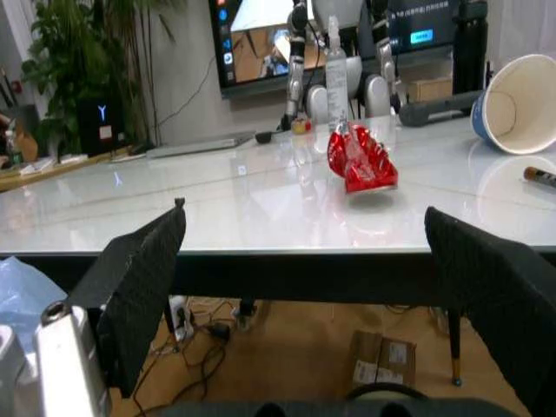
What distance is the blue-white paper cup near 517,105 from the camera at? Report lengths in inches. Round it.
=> 15 in
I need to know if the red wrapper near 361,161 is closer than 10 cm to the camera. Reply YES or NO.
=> NO
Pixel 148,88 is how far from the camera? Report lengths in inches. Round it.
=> 112 in
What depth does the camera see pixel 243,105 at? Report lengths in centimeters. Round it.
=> 265 cm
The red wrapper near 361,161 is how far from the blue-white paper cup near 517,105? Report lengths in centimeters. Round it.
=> 26 cm
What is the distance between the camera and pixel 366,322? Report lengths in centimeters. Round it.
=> 139 cm
